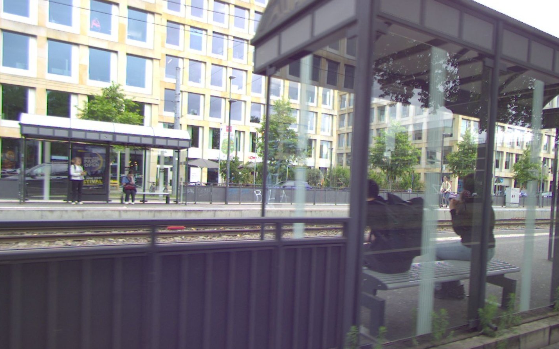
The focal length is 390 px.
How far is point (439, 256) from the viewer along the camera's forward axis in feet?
13.1

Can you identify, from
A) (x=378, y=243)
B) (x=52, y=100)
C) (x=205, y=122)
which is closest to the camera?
(x=378, y=243)

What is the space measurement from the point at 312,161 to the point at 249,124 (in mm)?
10936

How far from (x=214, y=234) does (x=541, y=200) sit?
3170 cm

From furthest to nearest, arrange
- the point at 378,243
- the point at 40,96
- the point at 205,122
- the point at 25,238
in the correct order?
the point at 205,122, the point at 40,96, the point at 25,238, the point at 378,243

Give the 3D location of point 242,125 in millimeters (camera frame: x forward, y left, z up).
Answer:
(49472, 4727, 5980)

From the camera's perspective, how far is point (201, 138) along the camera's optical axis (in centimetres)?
4719

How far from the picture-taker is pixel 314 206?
1677 cm

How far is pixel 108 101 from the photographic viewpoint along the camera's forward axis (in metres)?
26.8

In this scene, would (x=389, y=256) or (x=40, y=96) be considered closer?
(x=389, y=256)

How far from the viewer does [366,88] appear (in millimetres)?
2557

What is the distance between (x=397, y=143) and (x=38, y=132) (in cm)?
3220

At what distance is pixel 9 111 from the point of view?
59275 millimetres

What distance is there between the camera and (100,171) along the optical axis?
605 inches

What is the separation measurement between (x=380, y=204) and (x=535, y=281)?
3.14 meters

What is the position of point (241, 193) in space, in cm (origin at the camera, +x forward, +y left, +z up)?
(1850, 180, -86)

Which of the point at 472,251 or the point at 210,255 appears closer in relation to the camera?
the point at 472,251

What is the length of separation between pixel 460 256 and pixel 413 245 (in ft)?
3.80

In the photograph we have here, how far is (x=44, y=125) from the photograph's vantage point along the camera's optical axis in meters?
13.0

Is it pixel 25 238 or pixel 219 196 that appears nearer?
pixel 25 238

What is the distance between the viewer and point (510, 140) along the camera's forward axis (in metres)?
60.5

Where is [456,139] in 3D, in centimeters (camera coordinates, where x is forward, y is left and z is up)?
(5375, -2484, 462)

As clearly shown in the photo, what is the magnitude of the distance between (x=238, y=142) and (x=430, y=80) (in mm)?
47372
